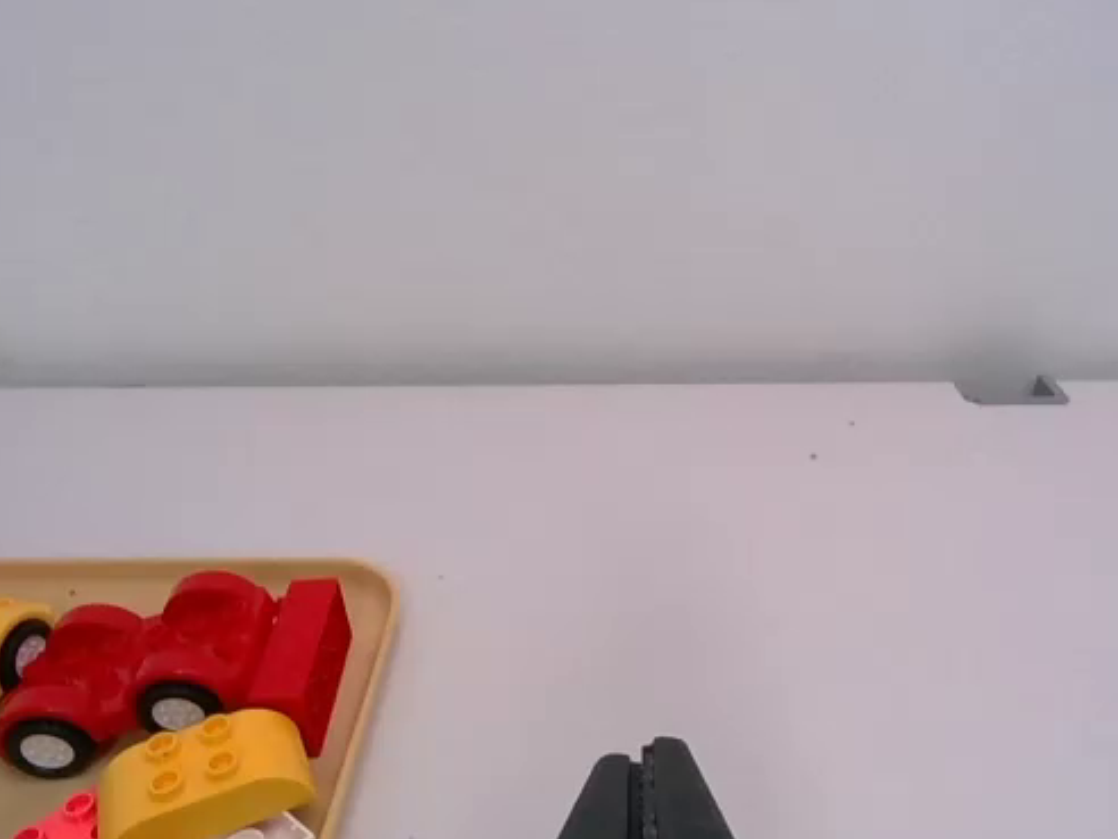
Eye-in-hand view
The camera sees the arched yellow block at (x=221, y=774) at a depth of 269 mm.
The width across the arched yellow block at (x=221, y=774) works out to 35 mm.
